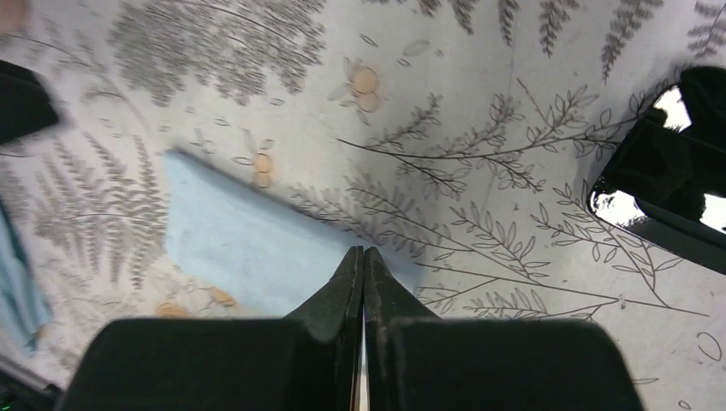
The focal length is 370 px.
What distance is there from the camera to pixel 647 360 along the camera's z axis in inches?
5.05

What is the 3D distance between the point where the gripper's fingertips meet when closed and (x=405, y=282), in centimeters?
2.2

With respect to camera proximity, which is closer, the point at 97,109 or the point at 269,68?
the point at 269,68

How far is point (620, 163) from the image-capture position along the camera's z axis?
10.1cm

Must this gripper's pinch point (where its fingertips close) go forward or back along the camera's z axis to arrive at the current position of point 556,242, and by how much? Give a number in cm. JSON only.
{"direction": "back", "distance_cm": 2.0}

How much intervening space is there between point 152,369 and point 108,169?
22.6cm

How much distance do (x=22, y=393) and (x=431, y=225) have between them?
1.405ft

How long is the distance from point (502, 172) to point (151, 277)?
20.9 centimetres

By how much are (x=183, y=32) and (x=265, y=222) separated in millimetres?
93

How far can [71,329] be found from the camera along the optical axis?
28.2 centimetres

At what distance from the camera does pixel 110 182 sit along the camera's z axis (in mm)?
214

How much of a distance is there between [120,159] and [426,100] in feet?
0.575

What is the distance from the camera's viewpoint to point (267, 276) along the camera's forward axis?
186 millimetres

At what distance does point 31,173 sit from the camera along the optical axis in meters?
0.243

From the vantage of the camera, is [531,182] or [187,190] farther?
[187,190]

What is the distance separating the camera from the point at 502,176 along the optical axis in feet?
0.426

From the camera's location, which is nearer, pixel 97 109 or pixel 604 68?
pixel 604 68

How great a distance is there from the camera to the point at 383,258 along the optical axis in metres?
0.157

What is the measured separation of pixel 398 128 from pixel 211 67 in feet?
0.300

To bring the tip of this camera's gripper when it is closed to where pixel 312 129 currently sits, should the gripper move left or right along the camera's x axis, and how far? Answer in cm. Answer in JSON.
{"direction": "left", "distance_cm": 2.2}

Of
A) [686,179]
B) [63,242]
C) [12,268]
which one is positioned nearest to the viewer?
[686,179]

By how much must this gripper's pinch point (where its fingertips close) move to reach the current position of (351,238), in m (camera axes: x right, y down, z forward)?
(-0.006, -0.006, 0.012)

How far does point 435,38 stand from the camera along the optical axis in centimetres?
12.6

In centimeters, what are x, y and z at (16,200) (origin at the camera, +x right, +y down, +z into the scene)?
(-24.8, -0.6, 26.0)

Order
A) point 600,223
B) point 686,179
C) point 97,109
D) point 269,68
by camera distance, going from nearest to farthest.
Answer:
point 686,179, point 600,223, point 269,68, point 97,109

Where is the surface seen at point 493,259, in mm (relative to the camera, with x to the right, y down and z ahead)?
(48, 19, 140)

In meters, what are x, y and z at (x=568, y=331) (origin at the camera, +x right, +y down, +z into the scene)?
(0.018, 0.011, 0.033)
